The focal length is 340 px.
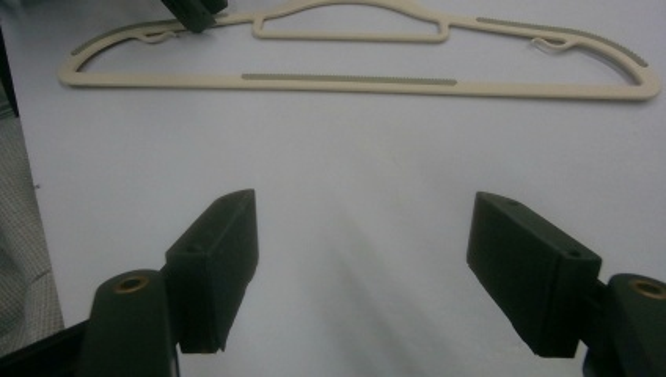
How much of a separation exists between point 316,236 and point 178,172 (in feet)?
0.307

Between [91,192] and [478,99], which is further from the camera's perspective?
[478,99]

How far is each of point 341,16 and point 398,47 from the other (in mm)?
60

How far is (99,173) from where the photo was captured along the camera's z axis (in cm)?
20.4

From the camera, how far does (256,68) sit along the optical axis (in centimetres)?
25.0

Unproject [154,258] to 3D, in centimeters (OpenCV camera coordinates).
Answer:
(-9.2, 3.6, 17.6)

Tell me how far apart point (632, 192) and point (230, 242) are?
0.741 feet

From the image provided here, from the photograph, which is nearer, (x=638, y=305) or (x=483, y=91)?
(x=638, y=305)

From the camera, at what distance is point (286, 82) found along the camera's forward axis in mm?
240

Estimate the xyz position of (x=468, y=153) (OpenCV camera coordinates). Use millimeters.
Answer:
(83, -22, 208)

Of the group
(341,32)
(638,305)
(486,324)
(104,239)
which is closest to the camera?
(638,305)

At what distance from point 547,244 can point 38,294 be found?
252 mm

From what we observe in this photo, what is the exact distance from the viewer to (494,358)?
149mm

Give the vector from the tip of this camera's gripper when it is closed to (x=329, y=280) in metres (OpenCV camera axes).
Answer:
(-0.010, 0.039, 0.056)

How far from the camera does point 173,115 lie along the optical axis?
22.7cm

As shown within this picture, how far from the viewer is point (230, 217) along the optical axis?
0.266 ft

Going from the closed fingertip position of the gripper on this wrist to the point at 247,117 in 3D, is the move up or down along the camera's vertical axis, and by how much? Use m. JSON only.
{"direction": "up", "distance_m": 0.054}

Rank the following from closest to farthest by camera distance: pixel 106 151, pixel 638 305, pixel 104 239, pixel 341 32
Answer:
pixel 638 305
pixel 104 239
pixel 106 151
pixel 341 32

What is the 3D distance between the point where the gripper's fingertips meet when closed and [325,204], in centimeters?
7.9

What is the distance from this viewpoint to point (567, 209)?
0.614ft

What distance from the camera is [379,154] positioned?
0.209m

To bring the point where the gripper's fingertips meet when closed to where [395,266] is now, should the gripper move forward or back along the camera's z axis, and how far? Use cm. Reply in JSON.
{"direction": "forward", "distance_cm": 5.9}

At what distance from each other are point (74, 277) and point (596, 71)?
0.355 meters

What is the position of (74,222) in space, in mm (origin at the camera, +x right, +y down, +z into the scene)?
(-143, 19, 188)

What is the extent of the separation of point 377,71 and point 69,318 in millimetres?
232

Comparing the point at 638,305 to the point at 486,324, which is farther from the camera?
the point at 486,324

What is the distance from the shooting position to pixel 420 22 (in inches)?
10.97
